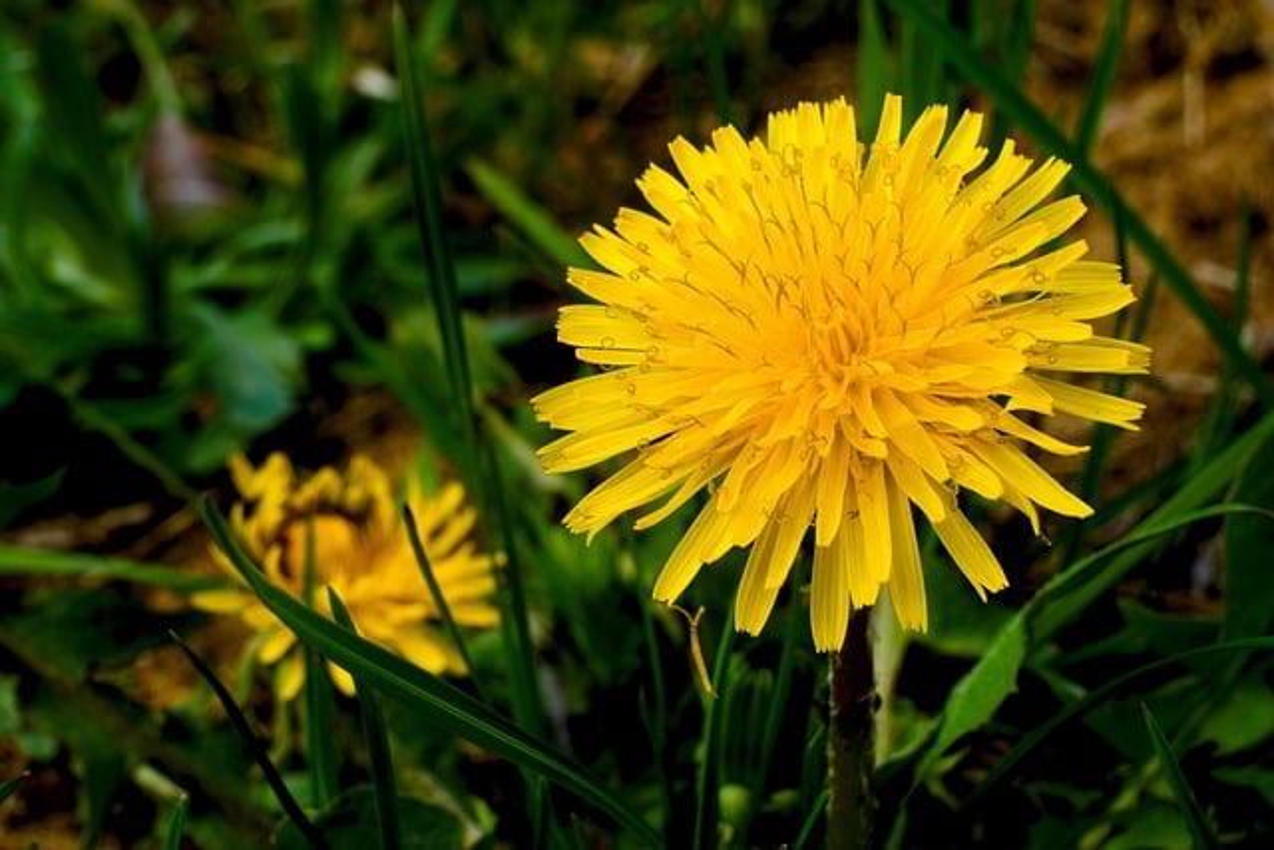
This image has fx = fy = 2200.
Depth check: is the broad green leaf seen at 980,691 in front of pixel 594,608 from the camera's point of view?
Yes.
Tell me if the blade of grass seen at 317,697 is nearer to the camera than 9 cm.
No.
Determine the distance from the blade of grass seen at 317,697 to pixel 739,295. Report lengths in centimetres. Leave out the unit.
4.7
